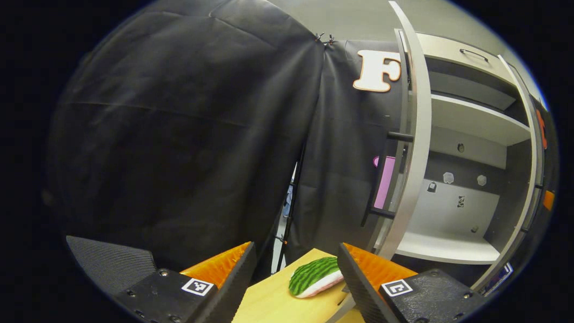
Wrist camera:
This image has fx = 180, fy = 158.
Work out how far the watermelon-patterned coaster located at column 315, row 276 is from the camera's viewpoint.
Approximately 0.392 meters.

Work out how far the spot at column 317, row 236 is from the camera's viewpoint.
Approximately 0.765 meters.

Work out how far the spot at column 214, row 228 is from the camera's viewpoint.
Approximately 0.466 meters.

Work out how far the spot at column 431, row 244 is from the camera's viewpoint.
Approximately 0.293 meters.

Work out how far the spot at column 340, row 294 is from the camera's viewpoint.
Approximately 0.408 meters.

Work out how far the spot at column 229, row 178 is from the camera's viewpoint.
Approximately 0.500 meters.

